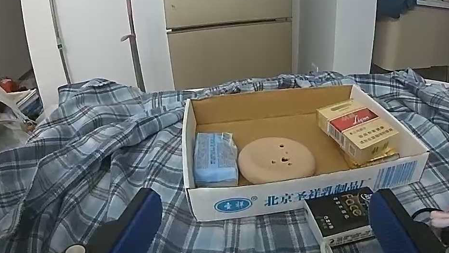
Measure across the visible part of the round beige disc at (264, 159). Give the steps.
Physical span: about 8.0 cm
Edge pixels: (238, 163), (312, 154)
Apparent span = sqrt((312 - 238)^2 + (163 - 154)^2) = 75 px
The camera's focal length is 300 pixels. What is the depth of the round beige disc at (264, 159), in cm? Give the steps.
Distance = focal length * physical span / apparent span = 300 * 8.0 / 75 = 32.0 cm
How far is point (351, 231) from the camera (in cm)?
21.2
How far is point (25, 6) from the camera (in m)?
1.205
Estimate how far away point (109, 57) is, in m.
1.512
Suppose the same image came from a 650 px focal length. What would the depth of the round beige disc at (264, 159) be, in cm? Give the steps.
Distance = focal length * physical span / apparent span = 650 * 8.0 / 75 = 69.3 cm
